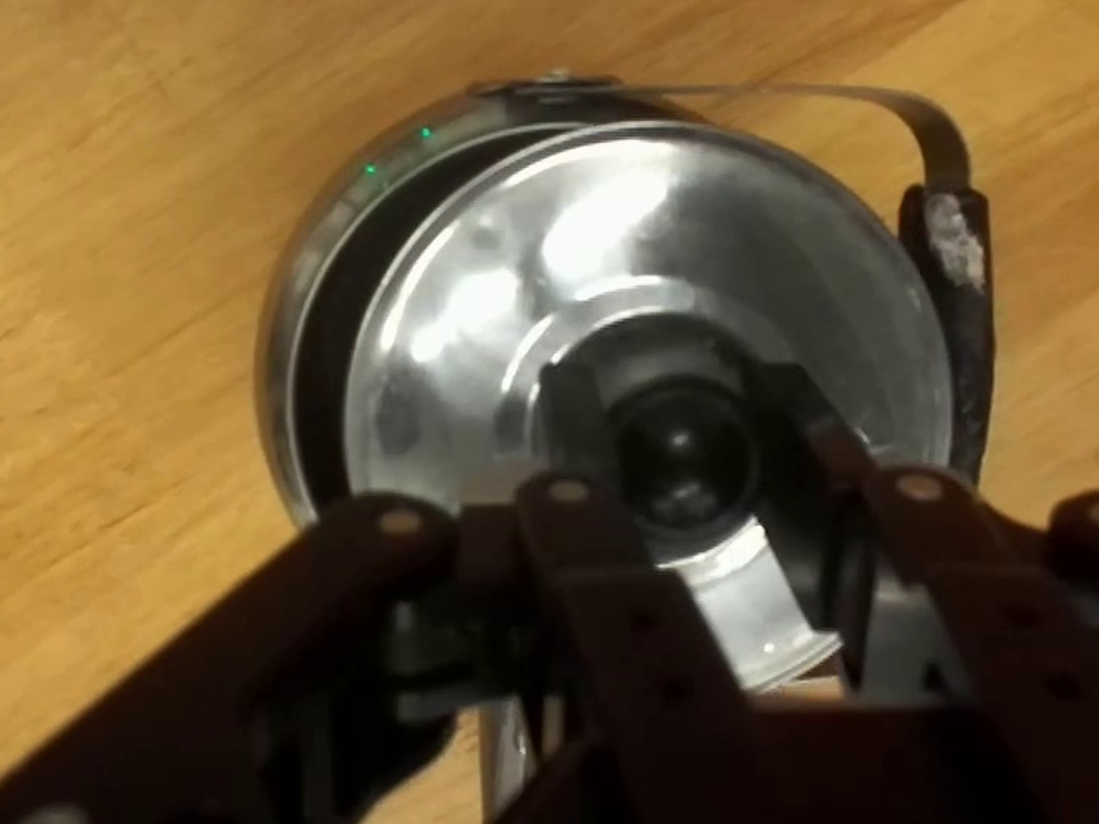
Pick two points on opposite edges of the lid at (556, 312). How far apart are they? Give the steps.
True span ≈ 8.7 cm
Edges: (360, 330), (919, 280)
Apparent span = sqrt((919 - 360)^2 + (330 - 280)^2) = 561 px
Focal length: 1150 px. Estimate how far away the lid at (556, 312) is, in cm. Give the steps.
Depth = focal length * true span / apparent span = 1150 * 8.7 / 561 = 17.8 cm
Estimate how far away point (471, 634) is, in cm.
11.8
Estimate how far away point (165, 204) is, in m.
0.263
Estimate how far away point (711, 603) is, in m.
0.180
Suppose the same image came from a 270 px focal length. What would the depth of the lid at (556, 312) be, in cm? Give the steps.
Depth = focal length * true span / apparent span = 270 * 8.7 / 561 = 4.2 cm
